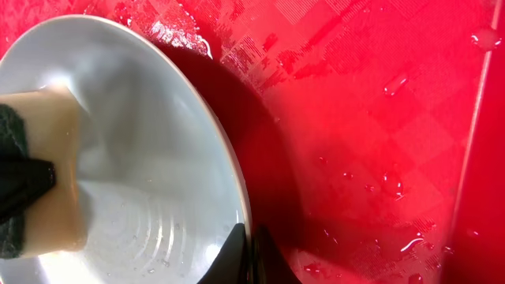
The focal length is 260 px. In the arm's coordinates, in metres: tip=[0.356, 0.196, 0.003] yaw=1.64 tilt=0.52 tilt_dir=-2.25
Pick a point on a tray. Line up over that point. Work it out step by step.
Tray: pixel (363, 118)
Where the gripper would land: (258, 226)
Error right in the image ≈ 0.037 m
Error up in the image ≈ 0.044 m
Image right, in the arm's axes = (cos(yaw), sin(yaw)) = (cos(1.64), sin(1.64)) = (-0.069, 0.998)
Image up, in the arm's axes = (-sin(yaw), cos(yaw)) = (-0.998, -0.069)
Move = error right * image right + error up * image up = 0.037 * (-0.069, 0.998) + 0.044 * (-0.998, -0.069) = (-0.046, 0.034) m
Target = tip + move = (0.356, 0.196) + (-0.046, 0.034) = (0.310, 0.230) m
Length of the move = sqrt((-0.046)^2 + 0.034^2) = 0.057 m
Lined up before the move (within 0.02 m)? 0.057 >= 0.02, so no
